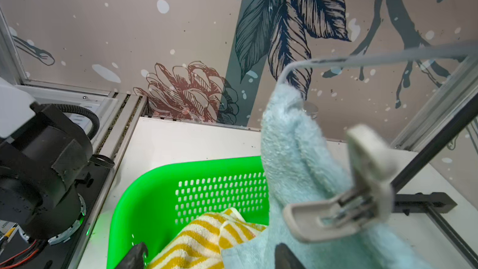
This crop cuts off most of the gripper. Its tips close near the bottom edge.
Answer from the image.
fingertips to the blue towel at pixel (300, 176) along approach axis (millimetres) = 34
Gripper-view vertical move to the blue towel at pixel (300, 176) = up
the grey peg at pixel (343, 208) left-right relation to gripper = right
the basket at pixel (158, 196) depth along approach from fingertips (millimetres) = 127
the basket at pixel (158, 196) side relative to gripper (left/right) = left
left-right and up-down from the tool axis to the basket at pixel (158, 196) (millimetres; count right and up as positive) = [-61, -83]
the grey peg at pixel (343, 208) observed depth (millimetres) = 86
